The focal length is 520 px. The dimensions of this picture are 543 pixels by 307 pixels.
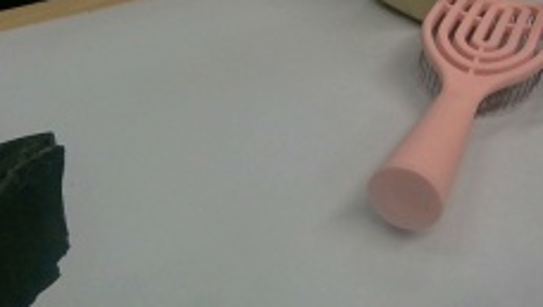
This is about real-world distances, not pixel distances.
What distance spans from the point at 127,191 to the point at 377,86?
0.160m

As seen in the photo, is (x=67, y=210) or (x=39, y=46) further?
(x=39, y=46)

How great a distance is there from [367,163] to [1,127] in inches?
8.21

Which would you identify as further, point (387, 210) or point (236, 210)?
point (236, 210)

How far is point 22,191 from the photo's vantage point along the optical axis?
7.6 cm

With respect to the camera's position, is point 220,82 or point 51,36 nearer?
point 220,82

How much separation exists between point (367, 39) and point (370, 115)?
0.093m

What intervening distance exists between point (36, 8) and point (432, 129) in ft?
1.329

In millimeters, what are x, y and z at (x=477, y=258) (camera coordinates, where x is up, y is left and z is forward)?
(-43, -84, 213)

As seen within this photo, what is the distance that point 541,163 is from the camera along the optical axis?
25.7cm

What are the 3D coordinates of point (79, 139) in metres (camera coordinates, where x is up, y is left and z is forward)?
(0.008, 0.106, 0.284)

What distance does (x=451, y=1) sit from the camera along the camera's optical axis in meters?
0.327

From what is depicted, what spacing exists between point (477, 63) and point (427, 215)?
117 millimetres

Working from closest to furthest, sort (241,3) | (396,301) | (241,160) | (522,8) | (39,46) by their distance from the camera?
1. (396,301)
2. (241,160)
3. (522,8)
4. (39,46)
5. (241,3)

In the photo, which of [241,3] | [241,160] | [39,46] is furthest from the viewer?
[241,3]

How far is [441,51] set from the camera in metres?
0.291

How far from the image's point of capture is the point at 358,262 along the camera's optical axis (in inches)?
8.40

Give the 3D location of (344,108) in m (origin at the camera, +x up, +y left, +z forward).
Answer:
(0.026, -0.042, 0.298)

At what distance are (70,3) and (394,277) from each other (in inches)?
16.28

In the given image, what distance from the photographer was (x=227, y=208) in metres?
0.240

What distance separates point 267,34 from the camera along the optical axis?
14.77 inches

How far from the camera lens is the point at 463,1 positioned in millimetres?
324

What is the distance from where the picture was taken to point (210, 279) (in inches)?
8.23
